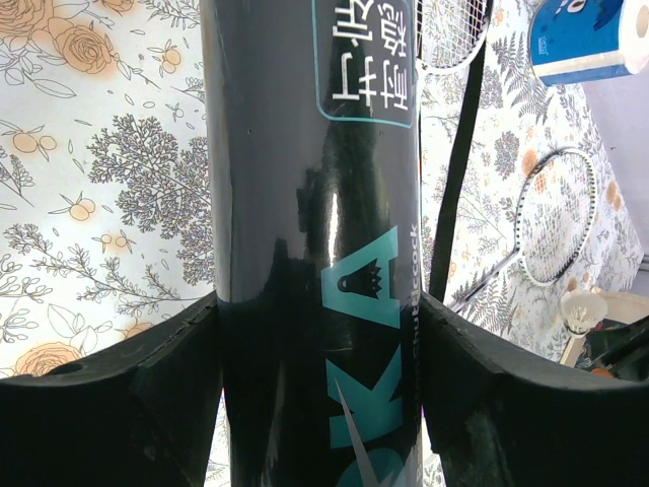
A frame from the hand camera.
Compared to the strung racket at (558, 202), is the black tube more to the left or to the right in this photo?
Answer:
Left.
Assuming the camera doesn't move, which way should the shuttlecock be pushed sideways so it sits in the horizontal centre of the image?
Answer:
Left.
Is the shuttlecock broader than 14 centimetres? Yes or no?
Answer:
No.
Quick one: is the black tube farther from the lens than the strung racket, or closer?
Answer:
Closer.
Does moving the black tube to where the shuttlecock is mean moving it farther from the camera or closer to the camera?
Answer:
Farther.
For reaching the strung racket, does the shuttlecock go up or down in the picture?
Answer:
Up.
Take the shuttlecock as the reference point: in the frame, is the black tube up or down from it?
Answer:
Up.
